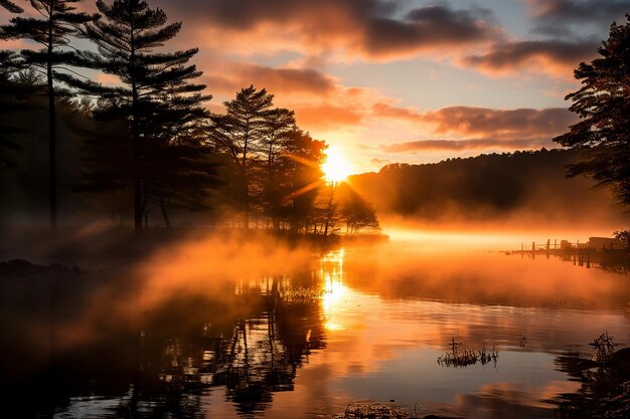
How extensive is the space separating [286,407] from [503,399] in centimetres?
507

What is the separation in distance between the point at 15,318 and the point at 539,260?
66164 millimetres

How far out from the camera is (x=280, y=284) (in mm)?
38938

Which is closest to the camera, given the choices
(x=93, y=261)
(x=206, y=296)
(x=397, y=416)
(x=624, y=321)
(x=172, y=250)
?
(x=397, y=416)

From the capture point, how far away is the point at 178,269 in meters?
48.0

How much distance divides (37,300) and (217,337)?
39.6ft

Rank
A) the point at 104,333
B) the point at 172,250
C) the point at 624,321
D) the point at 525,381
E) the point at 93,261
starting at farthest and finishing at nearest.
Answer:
the point at 172,250, the point at 93,261, the point at 624,321, the point at 104,333, the point at 525,381

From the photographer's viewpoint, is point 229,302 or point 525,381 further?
point 229,302

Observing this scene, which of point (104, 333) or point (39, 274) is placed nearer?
point (104, 333)

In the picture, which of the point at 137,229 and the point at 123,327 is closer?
the point at 123,327

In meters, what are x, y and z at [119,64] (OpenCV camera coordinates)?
(-16.82, -12.45, 52.16)

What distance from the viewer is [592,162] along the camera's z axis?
42094mm

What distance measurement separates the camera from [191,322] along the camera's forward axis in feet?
78.3

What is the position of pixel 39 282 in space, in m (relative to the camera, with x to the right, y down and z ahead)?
(-15.90, 4.24, 35.06)

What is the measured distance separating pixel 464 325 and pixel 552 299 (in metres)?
11.9

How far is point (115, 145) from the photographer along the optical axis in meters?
53.3

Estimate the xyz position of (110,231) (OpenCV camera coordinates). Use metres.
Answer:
(-18.08, 1.95, 53.59)

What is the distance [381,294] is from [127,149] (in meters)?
29.1

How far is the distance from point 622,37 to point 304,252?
50.7 m

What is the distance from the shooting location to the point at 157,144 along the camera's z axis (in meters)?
53.4

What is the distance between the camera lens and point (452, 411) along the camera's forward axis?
42.5ft

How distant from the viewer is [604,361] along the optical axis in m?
17.8

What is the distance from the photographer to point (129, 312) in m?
25.5
